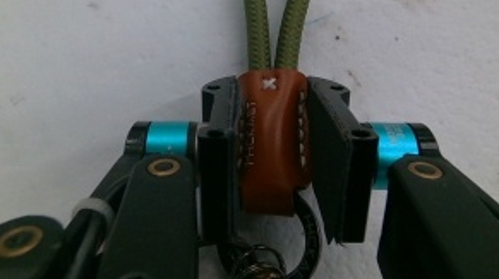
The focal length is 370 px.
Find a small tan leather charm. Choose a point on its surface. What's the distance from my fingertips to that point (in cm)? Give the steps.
Where the fingertips would meet: pixel (268, 115), depth ≈ 11.4 cm
Small tan leather charm: pixel (275, 170), depth ≈ 8.5 cm
Ahead = object depth - fingertip depth = 8.5 - 11.4 = -2.9 cm
Right of the fingertips ≈ -0.1 cm
Down from the fingertips ≈ 1.1 cm
Straight-line distance = sqrt(ahead^2 + right^2 + down^2) = sqrt((-2.9)^2 + (-0.1)^2 + 1.1^2) = 3.1 cm
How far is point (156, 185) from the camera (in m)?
0.064
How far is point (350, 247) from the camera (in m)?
0.097
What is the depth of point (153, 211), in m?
0.058
